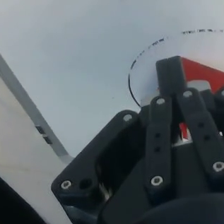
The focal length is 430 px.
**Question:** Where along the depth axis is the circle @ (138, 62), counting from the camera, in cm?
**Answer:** 40.0 centimeters

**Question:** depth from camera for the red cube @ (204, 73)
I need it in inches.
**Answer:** 14.8 inches

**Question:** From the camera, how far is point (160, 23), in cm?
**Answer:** 35.6 centimeters

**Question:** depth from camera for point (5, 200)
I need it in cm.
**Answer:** 98.4 centimeters

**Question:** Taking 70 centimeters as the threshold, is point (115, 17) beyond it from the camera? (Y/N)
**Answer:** N

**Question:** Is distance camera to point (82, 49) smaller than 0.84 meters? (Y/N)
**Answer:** Y

